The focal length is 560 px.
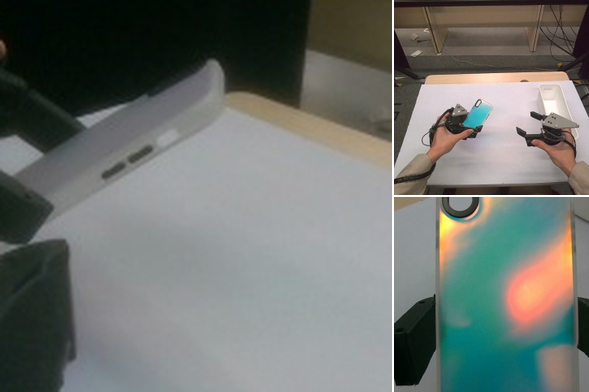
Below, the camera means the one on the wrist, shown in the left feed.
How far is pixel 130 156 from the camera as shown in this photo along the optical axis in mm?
218

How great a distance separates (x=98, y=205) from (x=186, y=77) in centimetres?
20.4

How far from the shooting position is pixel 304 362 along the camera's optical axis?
281mm

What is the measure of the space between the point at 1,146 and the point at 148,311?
0.29m

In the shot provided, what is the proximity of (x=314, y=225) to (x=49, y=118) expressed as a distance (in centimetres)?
20.4

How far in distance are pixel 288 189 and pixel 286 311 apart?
154 millimetres

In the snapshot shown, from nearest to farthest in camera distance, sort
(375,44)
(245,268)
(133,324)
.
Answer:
(133,324), (245,268), (375,44)

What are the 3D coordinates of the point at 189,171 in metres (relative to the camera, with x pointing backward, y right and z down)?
(-0.484, -0.005, -0.020)

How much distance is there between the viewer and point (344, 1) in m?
1.84

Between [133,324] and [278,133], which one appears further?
[278,133]

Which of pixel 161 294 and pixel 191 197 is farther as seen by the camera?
pixel 191 197

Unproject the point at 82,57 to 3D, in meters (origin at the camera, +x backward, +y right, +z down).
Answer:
(-1.378, -0.269, -0.331)

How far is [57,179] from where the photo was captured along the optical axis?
0.24 meters

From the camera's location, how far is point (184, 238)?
0.39m

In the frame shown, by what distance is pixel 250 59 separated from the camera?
5.278 ft

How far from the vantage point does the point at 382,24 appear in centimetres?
176.0

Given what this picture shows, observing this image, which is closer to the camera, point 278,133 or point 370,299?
point 370,299

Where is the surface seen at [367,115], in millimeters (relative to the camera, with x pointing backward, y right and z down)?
(-2352, 740, -344)

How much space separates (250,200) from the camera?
0.44 meters

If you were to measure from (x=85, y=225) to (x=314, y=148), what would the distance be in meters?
0.23

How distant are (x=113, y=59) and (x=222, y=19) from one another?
0.37m

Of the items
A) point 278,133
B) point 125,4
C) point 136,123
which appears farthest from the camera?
point 125,4

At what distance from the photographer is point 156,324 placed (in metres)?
0.31
